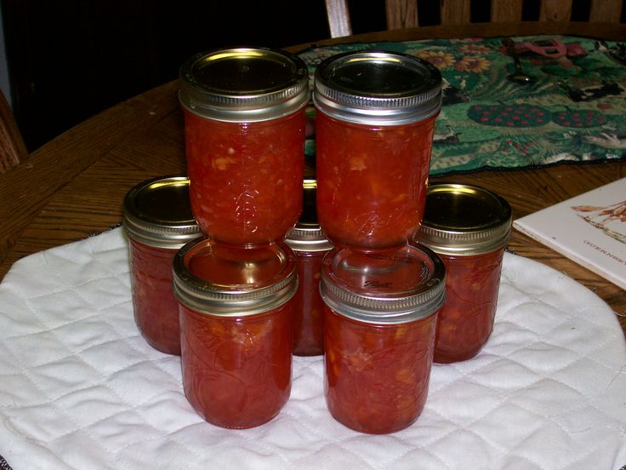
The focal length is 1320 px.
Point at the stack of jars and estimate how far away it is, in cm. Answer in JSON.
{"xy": [308, 246], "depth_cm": 81.2}
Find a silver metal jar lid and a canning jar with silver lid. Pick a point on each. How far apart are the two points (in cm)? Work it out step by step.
Silver metal jar lid: pixel (243, 83), depth ≈ 74.5 cm
Canning jar with silver lid: pixel (374, 146), depth ≈ 73.3 cm
Gap across the image ≈ 8.2 cm
Depth gap = 74.5 - 73.3 = 1.2 cm
Distance = √(gap across the image² + depth gap²) = √(8.2² + 1.2²) = 8.3 cm
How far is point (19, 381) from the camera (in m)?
0.806
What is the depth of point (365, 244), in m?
0.760
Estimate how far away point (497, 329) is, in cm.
87.6
